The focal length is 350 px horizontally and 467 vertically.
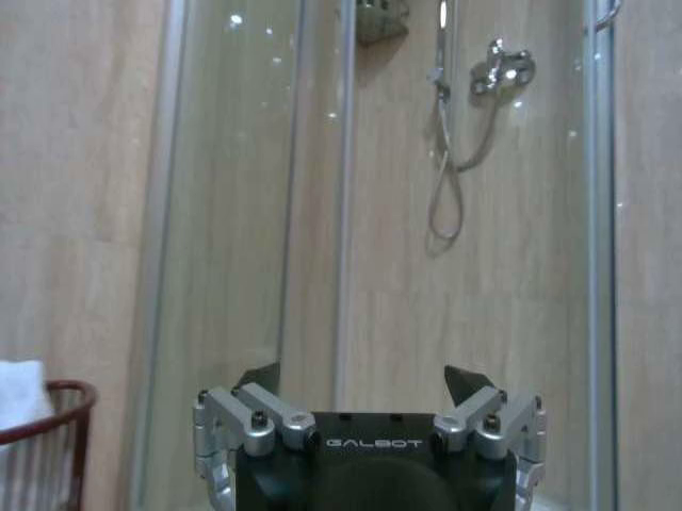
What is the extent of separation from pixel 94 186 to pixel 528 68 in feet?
4.154

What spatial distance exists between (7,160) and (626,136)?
1.462 metres

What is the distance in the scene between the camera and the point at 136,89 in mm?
732

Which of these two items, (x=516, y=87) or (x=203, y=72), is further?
(x=516, y=87)

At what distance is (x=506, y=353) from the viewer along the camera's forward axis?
111.4 cm

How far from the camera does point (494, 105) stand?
1220 millimetres

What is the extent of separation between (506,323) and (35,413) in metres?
1.151

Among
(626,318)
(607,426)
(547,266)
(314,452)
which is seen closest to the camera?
(314,452)

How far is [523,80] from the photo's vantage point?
3.847 feet

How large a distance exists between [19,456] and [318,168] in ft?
1.583

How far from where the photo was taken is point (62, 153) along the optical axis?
62.2 cm

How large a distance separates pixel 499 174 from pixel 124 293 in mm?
1128

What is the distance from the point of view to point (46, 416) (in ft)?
1.494

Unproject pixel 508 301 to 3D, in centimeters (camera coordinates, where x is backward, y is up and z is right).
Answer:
(-113.0, -10.4, 53.3)

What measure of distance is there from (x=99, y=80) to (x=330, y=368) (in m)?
0.618

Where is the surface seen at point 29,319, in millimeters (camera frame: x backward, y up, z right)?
(-580, -77, -534)

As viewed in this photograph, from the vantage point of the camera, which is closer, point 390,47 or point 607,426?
point 607,426

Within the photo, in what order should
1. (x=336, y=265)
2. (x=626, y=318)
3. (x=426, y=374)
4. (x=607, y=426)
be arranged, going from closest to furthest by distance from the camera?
(x=336, y=265), (x=607, y=426), (x=626, y=318), (x=426, y=374)

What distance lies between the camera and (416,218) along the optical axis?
4.327ft

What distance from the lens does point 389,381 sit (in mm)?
1301

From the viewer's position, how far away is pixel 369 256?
139.9cm

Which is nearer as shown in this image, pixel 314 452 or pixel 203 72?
pixel 314 452

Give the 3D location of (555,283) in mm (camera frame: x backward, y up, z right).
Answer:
(-1065, -56, 649)
